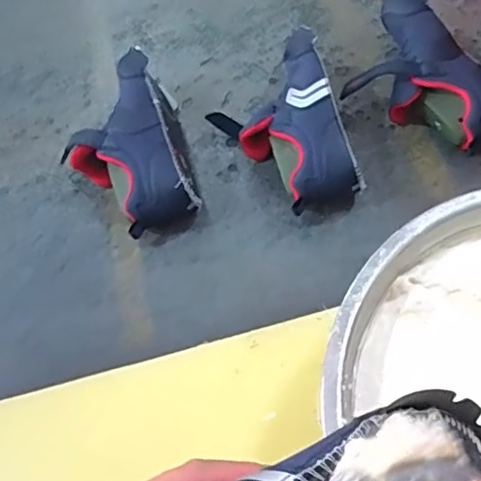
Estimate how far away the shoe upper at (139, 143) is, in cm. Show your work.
Edge pixels: (133, 47), (137, 238)
Physical span: about 21.5 cm
Span in the image = sqrt((137 - 133)^2 + (238 - 47)^2) = 191 px
Focal length: about 550 px
Distance from the camera = focal length * physical span / span in the image = 550 * 21.5 / 191 = 61.9 cm
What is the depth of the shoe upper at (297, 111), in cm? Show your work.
Edge pixels: (306, 27), (296, 214)
Physical span: about 21.3 cm
Span in the image = sqrt((306 - 296)^2 + (214 - 27)^2) = 187 px
Distance from the camera = focal length * physical span / span in the image = 550 * 21.3 / 187 = 62.6 cm
